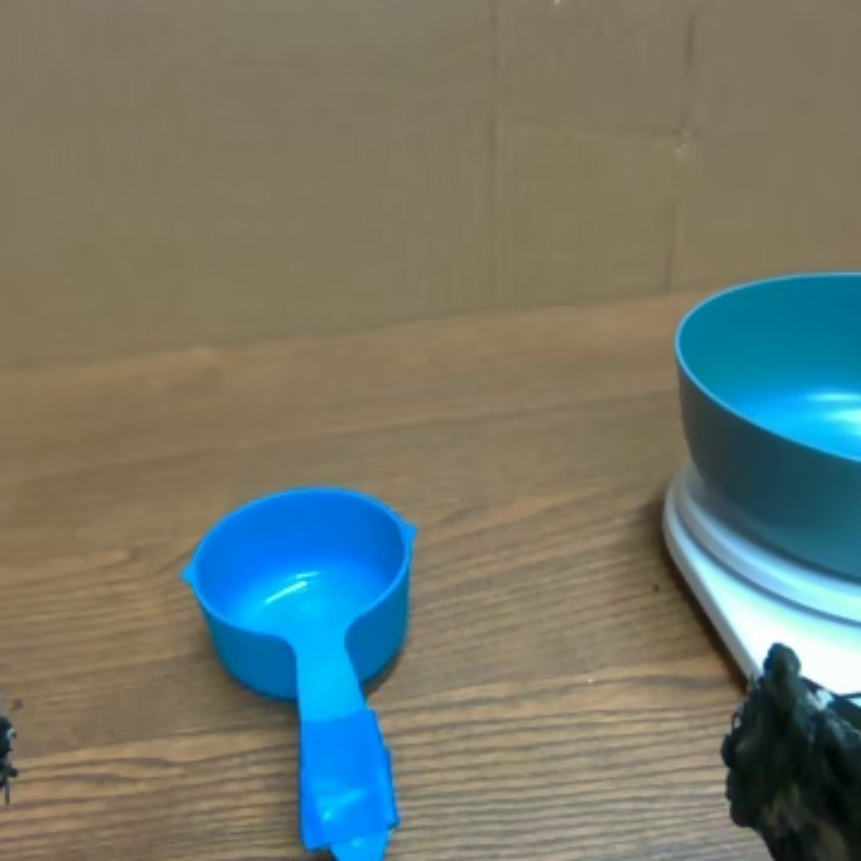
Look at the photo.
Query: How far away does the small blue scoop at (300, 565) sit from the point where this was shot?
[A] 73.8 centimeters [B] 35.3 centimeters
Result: [B]
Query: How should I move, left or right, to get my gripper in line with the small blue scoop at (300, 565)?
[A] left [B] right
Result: [A]
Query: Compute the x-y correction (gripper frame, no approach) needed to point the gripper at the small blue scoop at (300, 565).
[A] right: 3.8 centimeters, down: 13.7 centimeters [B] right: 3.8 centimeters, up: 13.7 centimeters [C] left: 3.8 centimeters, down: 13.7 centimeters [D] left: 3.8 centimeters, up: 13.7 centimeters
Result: [C]
